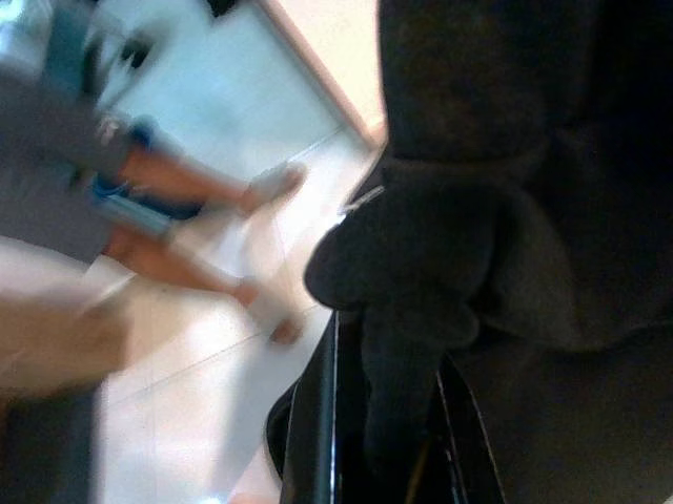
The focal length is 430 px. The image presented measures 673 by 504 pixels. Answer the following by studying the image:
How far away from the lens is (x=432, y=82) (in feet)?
0.205

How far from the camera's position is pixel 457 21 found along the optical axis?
61 millimetres

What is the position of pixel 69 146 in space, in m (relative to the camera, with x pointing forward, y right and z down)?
(0.899, -0.570, -0.228)

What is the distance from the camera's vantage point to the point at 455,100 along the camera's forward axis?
63mm

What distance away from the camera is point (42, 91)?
89.5cm

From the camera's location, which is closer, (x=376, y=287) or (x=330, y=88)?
(x=376, y=287)

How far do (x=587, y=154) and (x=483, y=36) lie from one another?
3.9cm

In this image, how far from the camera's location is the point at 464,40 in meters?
0.061

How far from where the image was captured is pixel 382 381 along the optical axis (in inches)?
2.49

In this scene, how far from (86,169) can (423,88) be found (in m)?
1.042

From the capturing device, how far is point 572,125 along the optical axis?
0.275ft

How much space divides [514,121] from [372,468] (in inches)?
2.25

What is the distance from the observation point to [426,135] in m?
0.065

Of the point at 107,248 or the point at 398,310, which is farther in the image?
the point at 107,248

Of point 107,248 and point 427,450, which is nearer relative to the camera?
point 427,450

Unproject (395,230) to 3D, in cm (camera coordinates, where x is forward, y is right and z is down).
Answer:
(6.1, 0.8, -0.3)

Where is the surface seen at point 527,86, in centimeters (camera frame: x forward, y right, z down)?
(6.6, 2.9, -2.6)

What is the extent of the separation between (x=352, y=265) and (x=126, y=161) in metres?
1.045

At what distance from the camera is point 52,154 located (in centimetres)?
88.2
